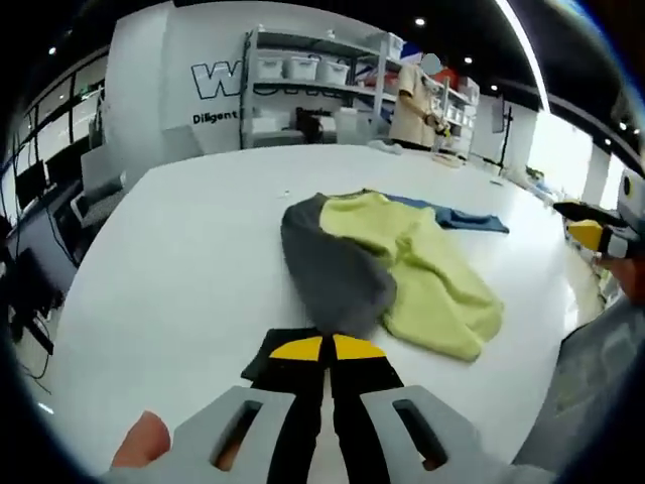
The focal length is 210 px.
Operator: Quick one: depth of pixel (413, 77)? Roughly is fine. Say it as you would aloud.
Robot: one hundred fifteen centimetres
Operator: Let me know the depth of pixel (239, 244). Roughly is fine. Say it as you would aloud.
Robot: twenty-nine centimetres
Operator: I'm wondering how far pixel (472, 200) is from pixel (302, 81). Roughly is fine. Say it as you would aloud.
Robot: one hundred eighty-eight centimetres
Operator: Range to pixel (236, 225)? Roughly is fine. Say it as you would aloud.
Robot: thirty-four centimetres
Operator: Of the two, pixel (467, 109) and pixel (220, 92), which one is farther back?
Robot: pixel (467, 109)
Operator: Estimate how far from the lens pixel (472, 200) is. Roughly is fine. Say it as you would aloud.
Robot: fifty-nine centimetres
